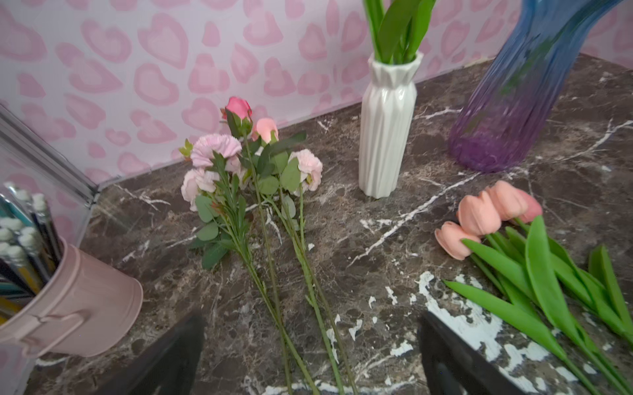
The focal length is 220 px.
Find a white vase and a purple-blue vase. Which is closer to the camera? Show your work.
White vase: pixel (390, 96), depth ≈ 23.6 cm
Purple-blue vase: pixel (497, 126), depth ≈ 29.9 cm
Compare the depths: 23.6 < 29.9
Closer: white vase
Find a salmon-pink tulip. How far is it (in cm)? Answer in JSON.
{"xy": [449, 236], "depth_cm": 26.6}
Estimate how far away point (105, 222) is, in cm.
40.9
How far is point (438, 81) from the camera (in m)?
0.529
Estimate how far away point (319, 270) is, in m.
0.293
